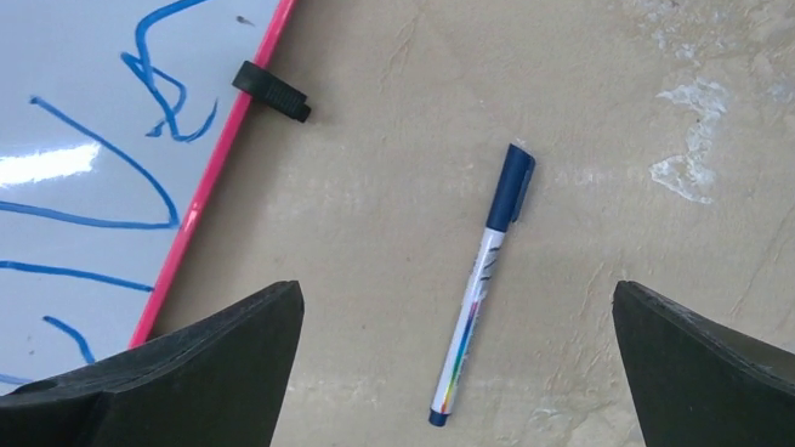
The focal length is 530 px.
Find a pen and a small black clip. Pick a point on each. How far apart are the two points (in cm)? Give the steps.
Pen: pixel (482, 283), depth ≈ 26.0 cm
Small black clip: pixel (268, 92), depth ≈ 23.7 cm
Difference in the image plane ≈ 13.2 cm
Depth difference = 26.0 − 23.7 = 2.3 cm
Distance = √(difference in the image plane² + depth difference²) = √(13.2² + 2.3²) = 13.4 cm
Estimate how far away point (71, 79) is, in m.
0.21
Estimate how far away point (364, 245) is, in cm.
26.7
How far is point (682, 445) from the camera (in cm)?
10.2
